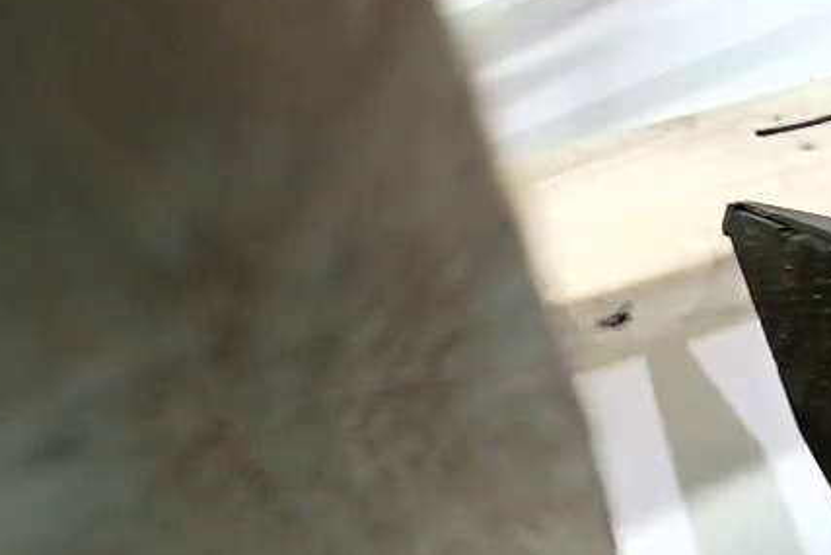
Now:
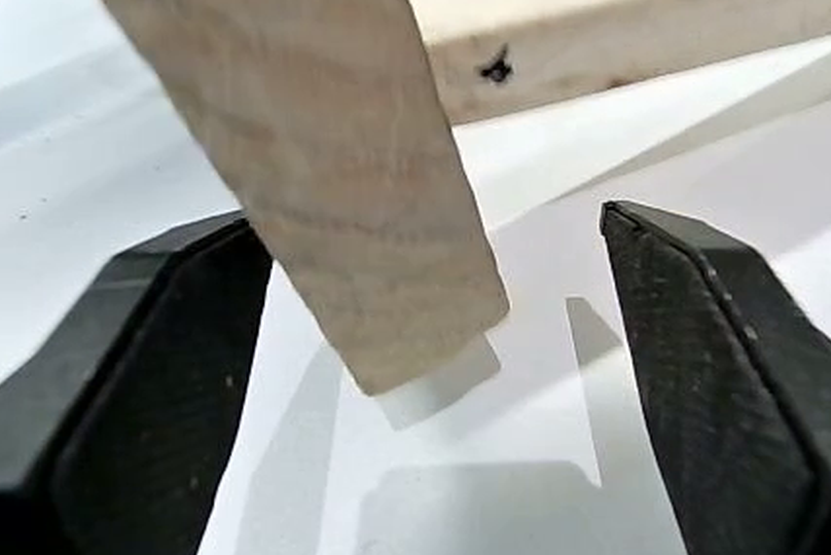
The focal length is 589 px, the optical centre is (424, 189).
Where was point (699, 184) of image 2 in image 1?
hidden
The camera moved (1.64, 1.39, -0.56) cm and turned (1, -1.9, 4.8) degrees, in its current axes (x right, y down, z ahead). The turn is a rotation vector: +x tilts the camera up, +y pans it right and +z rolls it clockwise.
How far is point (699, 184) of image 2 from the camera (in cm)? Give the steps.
Same point in image 1: hidden, so can't triangulate
Depth by eye ≈ 13.5 cm
